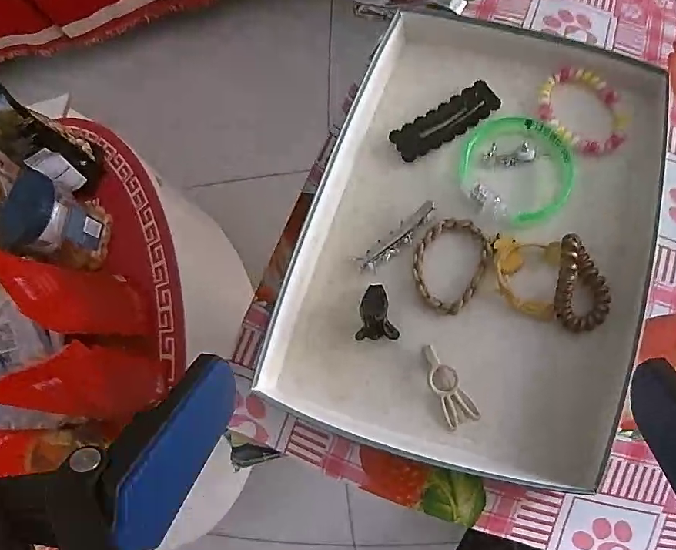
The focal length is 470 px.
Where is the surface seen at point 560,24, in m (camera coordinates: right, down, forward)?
(0.177, -0.206, 0.319)

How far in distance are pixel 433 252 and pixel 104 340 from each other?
38.7 centimetres

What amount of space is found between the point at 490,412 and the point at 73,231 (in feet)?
1.752

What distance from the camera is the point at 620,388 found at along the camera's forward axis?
0.240 metres

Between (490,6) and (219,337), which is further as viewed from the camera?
(219,337)

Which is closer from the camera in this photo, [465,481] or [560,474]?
[560,474]

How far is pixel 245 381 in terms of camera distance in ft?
0.998

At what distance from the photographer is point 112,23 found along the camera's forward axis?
1.083 metres

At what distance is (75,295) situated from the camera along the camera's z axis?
47.9 cm

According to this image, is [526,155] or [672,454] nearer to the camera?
[672,454]

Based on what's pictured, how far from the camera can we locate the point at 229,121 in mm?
1023

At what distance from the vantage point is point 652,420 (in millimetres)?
90

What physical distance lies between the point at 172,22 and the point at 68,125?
24.07 inches

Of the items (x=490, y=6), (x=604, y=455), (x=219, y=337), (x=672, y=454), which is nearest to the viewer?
(x=672, y=454)

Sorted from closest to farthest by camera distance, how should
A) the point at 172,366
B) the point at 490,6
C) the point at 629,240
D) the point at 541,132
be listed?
the point at 629,240, the point at 541,132, the point at 490,6, the point at 172,366

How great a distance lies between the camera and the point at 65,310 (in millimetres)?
448

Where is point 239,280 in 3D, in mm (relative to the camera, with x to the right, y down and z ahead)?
(-163, 10, 770)

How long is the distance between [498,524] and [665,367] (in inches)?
8.54

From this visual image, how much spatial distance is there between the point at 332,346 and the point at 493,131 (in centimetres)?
18.1

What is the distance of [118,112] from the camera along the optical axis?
3.684ft

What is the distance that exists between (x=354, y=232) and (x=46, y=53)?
1413mm

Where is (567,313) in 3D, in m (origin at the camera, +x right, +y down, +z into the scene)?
(0.137, 0.026, 0.264)

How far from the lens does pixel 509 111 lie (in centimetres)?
30.8
